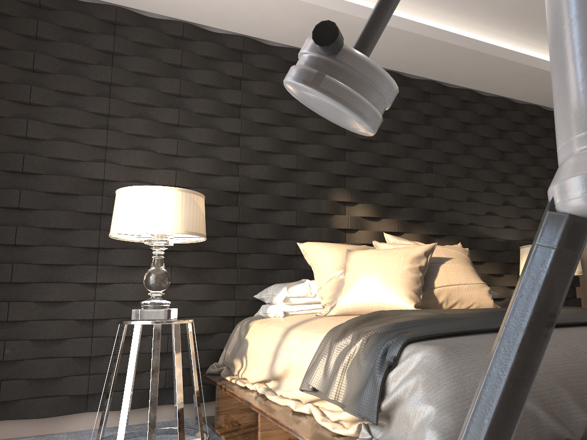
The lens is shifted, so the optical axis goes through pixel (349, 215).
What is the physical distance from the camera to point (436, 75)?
4.13 metres

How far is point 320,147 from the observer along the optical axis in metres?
3.61

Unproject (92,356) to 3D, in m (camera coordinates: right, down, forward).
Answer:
(-1.43, 0.79, 2.80)

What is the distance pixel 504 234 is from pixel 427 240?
2.64ft

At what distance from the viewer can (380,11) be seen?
12.2 inches

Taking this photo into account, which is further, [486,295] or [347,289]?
[486,295]

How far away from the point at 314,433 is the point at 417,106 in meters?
3.02

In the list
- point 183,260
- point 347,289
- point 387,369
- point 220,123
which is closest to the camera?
point 387,369

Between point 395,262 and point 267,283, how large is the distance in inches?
43.9

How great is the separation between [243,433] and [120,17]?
2.55 metres

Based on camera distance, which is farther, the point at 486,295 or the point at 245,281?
the point at 245,281

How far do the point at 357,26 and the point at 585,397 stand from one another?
2.72 metres

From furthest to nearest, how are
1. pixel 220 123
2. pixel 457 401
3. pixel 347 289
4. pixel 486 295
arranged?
1. pixel 220 123
2. pixel 486 295
3. pixel 347 289
4. pixel 457 401

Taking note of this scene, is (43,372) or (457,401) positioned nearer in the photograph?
(457,401)

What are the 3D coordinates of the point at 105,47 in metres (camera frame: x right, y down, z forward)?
(-1.47, -1.01, 3.04)

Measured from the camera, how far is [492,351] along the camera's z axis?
274 mm

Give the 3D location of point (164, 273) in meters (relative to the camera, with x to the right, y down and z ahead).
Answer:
(-0.92, 0.29, 2.51)

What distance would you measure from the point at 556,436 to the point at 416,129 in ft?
9.97

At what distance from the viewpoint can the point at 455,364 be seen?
1.36 metres

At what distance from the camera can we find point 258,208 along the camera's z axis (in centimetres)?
334

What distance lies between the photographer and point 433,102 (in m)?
4.22

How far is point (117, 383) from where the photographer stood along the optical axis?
9.26 feet

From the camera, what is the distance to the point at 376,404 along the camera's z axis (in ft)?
4.81
